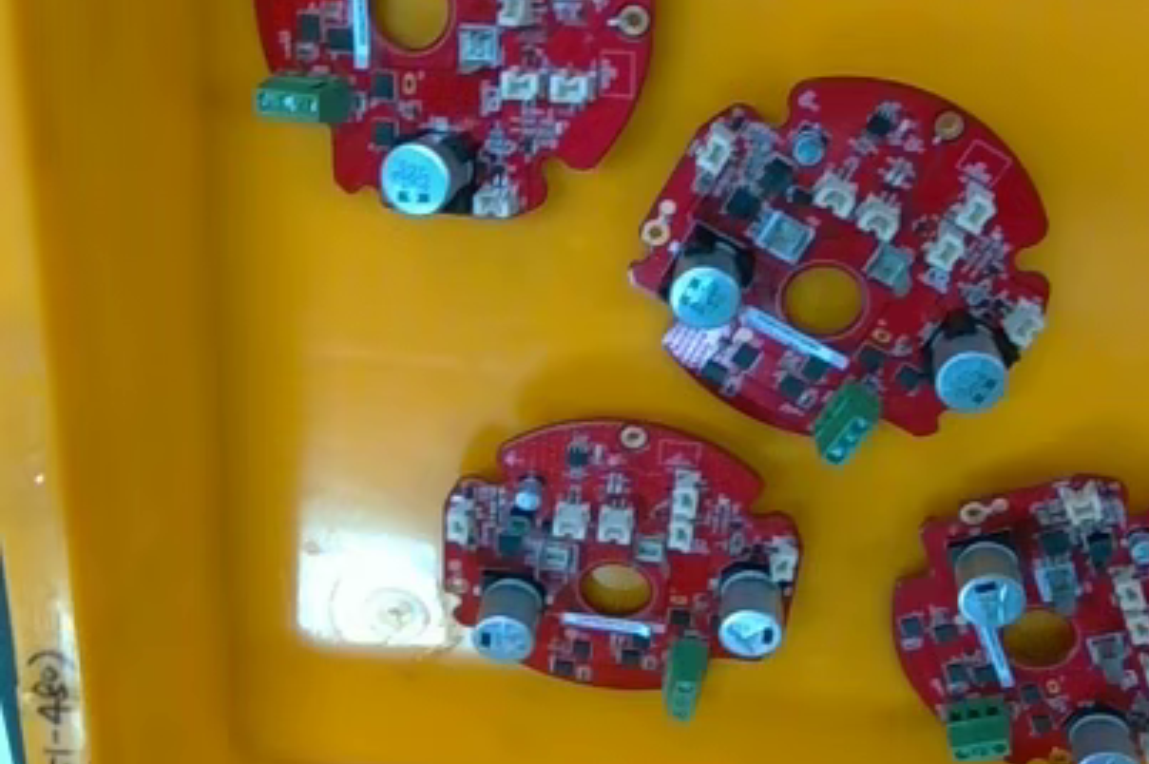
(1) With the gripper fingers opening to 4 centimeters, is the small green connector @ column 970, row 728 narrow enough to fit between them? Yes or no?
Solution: yes
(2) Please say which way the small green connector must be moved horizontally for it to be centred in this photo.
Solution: left
